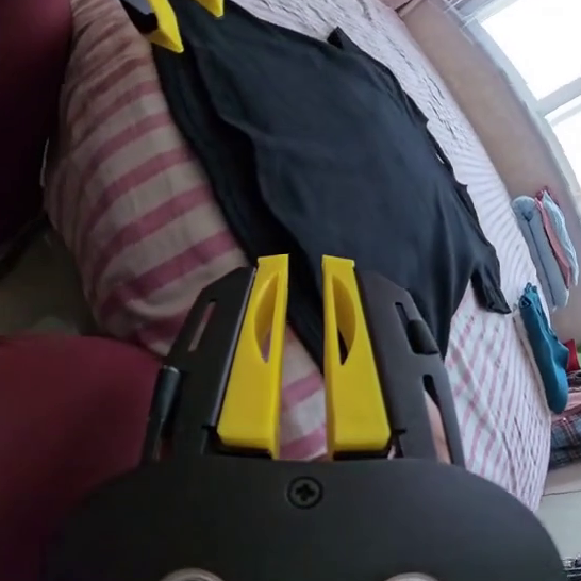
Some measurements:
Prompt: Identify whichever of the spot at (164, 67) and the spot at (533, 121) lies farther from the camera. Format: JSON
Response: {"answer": "spot at (533, 121)"}

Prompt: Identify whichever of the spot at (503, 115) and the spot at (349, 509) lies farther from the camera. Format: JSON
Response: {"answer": "spot at (503, 115)"}

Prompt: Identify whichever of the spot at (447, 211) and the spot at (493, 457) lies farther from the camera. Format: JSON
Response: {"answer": "spot at (447, 211)"}

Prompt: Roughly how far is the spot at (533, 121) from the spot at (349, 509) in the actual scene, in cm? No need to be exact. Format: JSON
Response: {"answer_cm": 260}

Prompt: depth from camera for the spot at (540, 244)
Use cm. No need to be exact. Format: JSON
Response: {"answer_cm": 140}

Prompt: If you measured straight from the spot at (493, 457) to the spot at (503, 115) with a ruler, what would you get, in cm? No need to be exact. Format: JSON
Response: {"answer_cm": 236}

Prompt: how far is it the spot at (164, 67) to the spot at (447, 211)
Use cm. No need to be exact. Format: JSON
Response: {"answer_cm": 59}

